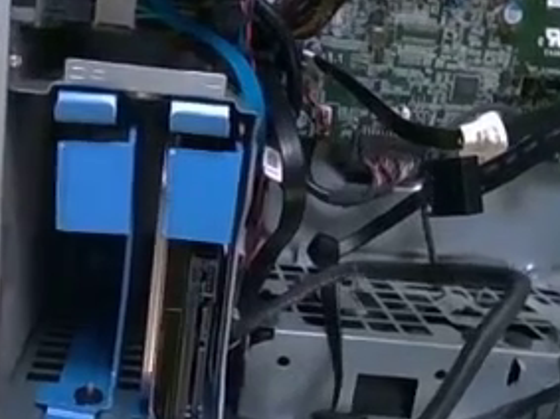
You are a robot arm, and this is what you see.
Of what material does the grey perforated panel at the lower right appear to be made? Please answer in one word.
Metal
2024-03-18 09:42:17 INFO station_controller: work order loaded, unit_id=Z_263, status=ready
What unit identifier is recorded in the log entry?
The unit identifier recorded in the log entry is Z_263.
Give the depth of the spot at pixel (246,368) relative to the camera.
0.295 m
From where this photo was taken, how far away is the blue carrier @ (204,180)?
0.218 m
Tell me how far it is between the disk @ (188,317) and the blue carrier @ (204,180).
0.044 m
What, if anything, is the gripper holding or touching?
No gripper is visible in the photograph, so nothing can be seen being held or touched by one.
Given the black plug @ (456,186) and the disk @ (188,317), return the one closer to the camera.
the black plug
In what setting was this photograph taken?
The photograph shows the interior of an opened computer case.
